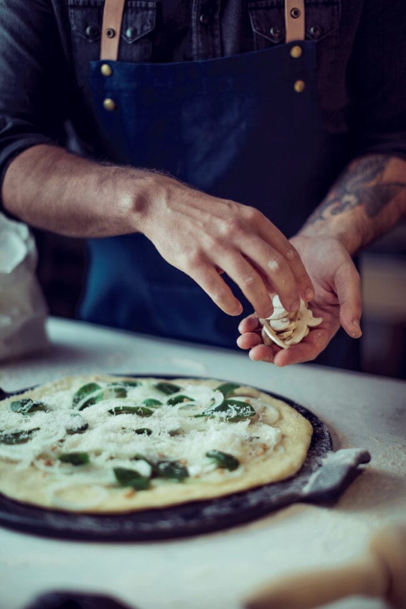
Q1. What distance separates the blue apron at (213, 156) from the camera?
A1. Roughly 1021 millimetres from the viewpoint.

